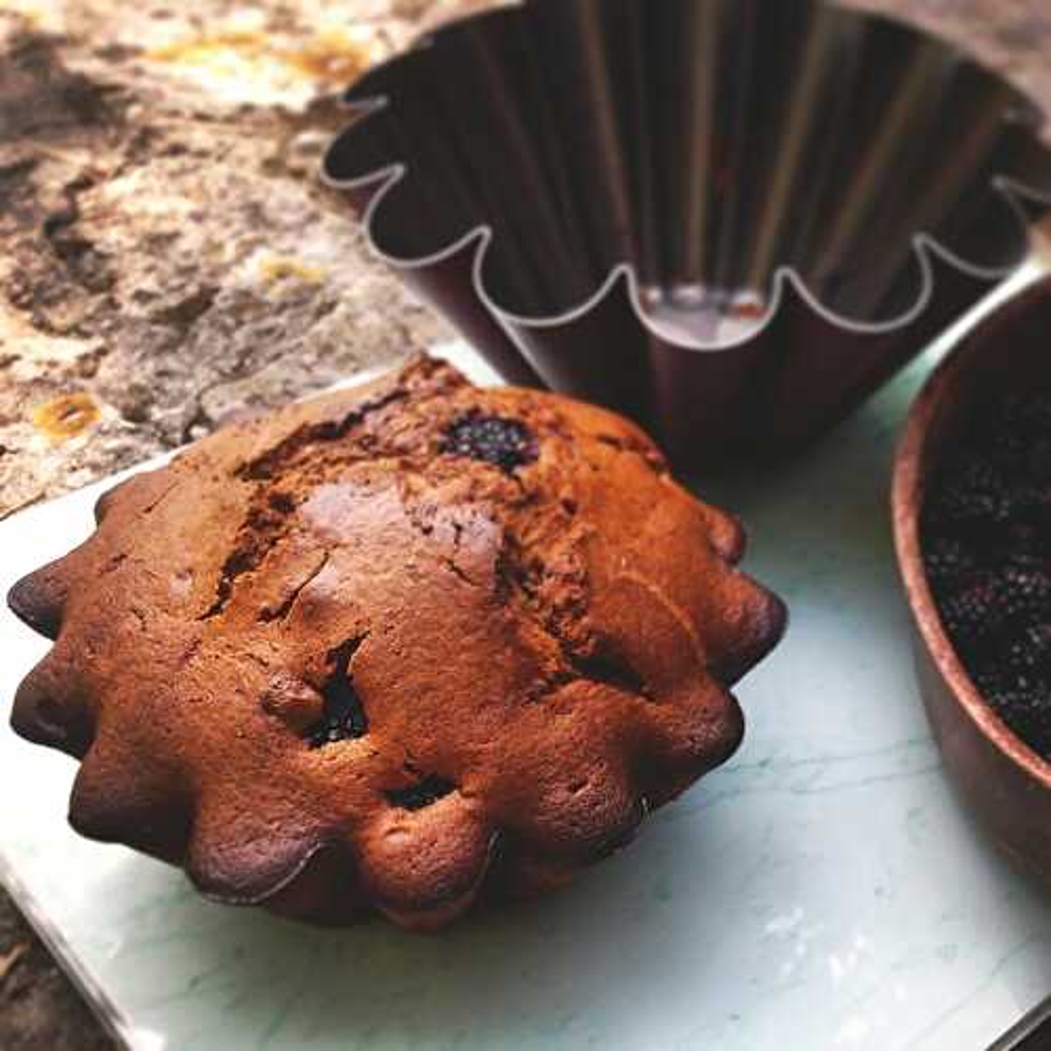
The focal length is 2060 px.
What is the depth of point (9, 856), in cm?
43.2
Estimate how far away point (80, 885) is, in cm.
43.0
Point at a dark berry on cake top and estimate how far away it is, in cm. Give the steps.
Position in the image: (490, 440)
Edge pixels: (446, 431), (534, 448)
Span in the image = sqrt((534 - 446)^2 + (448 - 431)^2) = 90 px
Actual span ≈ 1.9 cm
Distance from the camera = focal length * actual span / span in the image = 2060 * 1.9 / 90 = 43.5 cm
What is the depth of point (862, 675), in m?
0.48
